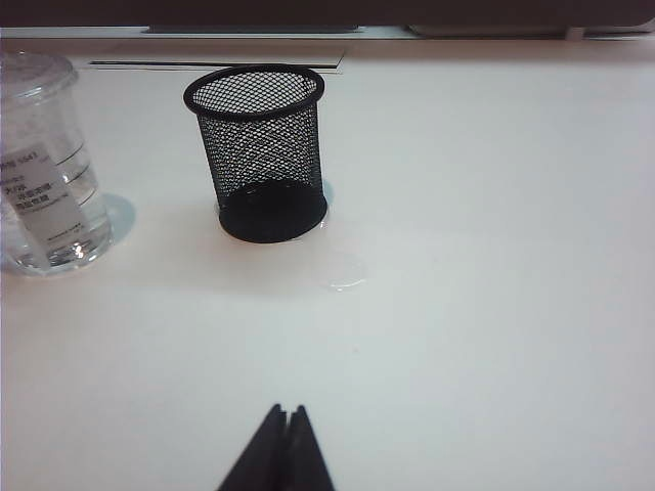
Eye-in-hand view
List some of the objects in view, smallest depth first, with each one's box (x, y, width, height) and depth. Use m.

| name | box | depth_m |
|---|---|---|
| black mesh pen holder | [184, 64, 144, 178] | 0.278 |
| clear plastic cup | [0, 52, 112, 223] | 0.294 |

